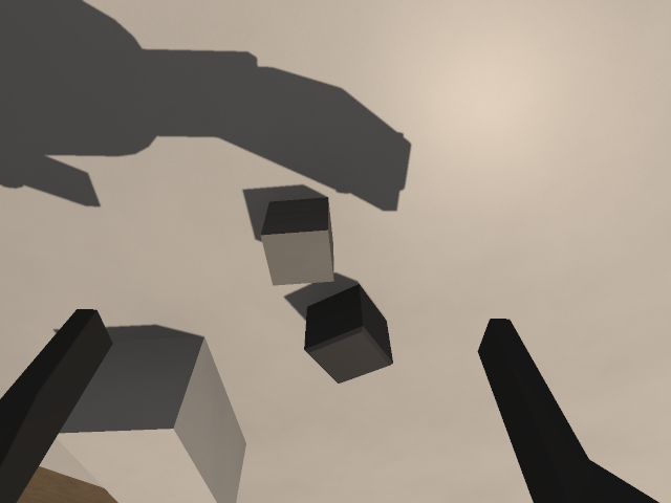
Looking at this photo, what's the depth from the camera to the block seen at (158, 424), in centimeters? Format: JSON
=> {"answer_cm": 14.6}
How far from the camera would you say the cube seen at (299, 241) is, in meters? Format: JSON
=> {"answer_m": 0.122}
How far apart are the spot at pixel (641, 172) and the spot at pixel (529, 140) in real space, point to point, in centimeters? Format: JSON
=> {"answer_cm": 4.3}
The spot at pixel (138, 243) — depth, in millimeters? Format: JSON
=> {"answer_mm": 148}
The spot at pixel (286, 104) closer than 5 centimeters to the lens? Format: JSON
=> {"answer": false}
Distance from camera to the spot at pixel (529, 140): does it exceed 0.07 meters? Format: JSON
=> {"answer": true}
